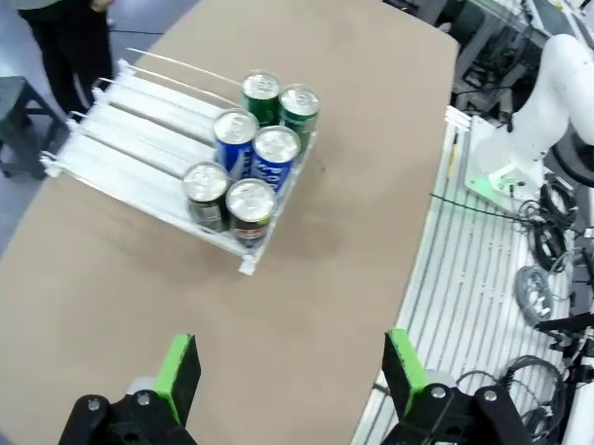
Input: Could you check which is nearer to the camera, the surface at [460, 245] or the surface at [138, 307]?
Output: The surface at [138, 307] is in front.
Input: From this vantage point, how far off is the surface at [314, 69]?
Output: Approximately 635 millimeters.
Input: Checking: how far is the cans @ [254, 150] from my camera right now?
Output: The camera is 398 millimeters from the cans @ [254, 150].
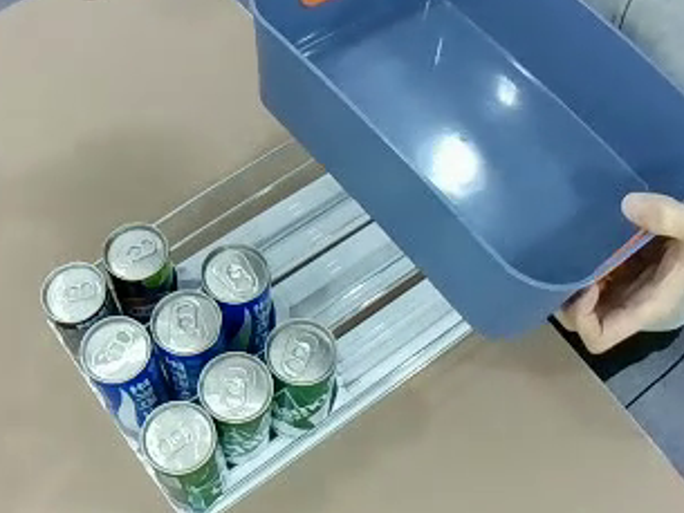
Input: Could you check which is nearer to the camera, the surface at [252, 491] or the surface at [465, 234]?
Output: The surface at [465, 234] is in front.
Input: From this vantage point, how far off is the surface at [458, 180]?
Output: Approximately 546 millimeters.
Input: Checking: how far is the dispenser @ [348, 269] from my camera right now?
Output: The camera is 749 millimeters from the dispenser @ [348, 269].
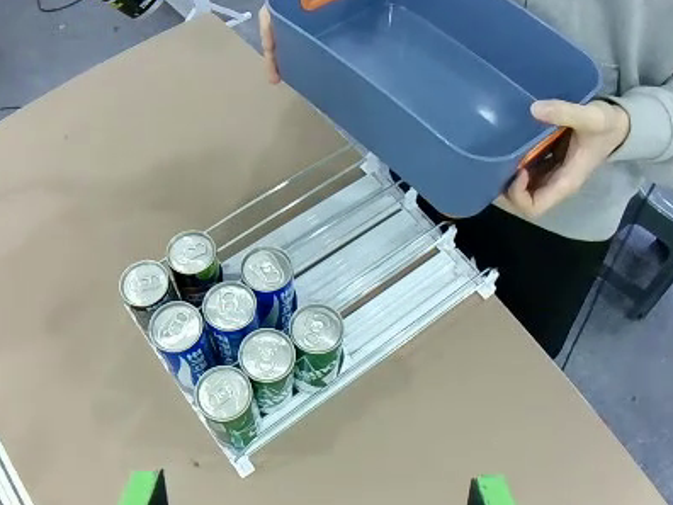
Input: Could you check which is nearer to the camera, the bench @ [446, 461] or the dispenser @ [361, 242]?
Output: The bench is in front.
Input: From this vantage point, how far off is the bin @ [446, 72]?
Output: Approximately 626 millimeters.
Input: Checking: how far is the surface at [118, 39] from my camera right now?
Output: The camera is 2156 millimeters from the surface at [118, 39].
